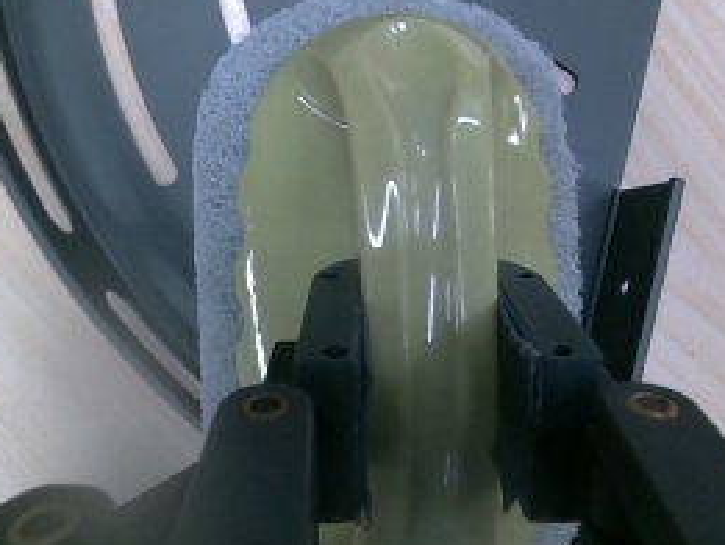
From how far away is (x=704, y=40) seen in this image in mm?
201

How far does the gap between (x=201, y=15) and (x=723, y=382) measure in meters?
0.217

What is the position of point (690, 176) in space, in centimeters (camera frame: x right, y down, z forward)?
(11.3, -3.3, 20.5)

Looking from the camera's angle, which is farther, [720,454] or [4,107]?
[4,107]

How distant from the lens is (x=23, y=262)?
0.195m

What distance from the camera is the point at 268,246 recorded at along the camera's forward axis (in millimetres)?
99

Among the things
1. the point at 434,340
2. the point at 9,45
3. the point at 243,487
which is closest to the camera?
the point at 243,487

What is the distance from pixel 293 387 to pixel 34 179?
0.158m

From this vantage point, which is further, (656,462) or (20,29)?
(20,29)

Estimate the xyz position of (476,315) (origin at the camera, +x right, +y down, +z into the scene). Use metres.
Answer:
(0.016, 0.006, 0.086)

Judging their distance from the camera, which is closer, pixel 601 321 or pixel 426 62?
pixel 426 62

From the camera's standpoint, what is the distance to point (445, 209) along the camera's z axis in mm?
85

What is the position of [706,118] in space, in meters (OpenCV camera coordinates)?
(0.118, -0.053, 0.204)

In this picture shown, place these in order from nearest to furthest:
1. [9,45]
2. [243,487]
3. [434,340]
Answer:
[243,487]
[434,340]
[9,45]

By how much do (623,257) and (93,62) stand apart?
7.03 inches

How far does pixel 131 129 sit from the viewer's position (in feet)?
0.634

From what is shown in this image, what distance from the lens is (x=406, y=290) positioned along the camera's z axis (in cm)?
8.5

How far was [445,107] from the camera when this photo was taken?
8.8 cm

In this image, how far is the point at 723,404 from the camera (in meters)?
0.211

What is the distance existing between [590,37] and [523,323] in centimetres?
15.4

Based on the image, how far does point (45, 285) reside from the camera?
19.5cm

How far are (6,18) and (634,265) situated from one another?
207 mm

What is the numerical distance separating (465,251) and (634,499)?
0.038 metres
